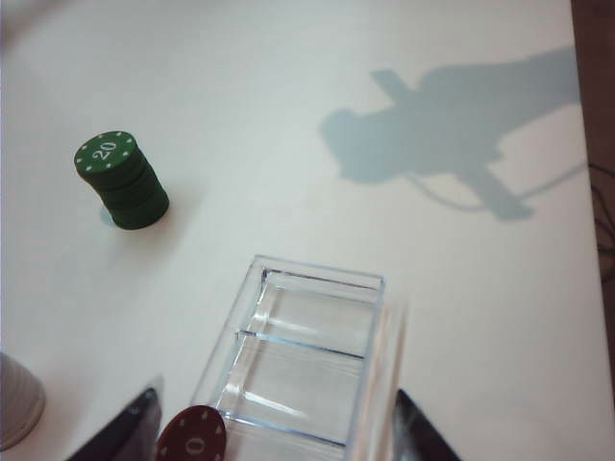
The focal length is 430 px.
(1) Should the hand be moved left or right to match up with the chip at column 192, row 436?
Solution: The chip at column 192, row 436 is positioned to the gripper's left.
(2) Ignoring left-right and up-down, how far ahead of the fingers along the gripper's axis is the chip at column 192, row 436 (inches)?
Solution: The gripper's remaining advance to be level with the chip at column 192, row 436 is 2.2 in.
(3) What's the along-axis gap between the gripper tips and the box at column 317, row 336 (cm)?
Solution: Looking down the gripper's axis, the fingertips are behind the box at column 317, row 336 by 11.6 cm.
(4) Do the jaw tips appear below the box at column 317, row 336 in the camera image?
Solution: Yes.
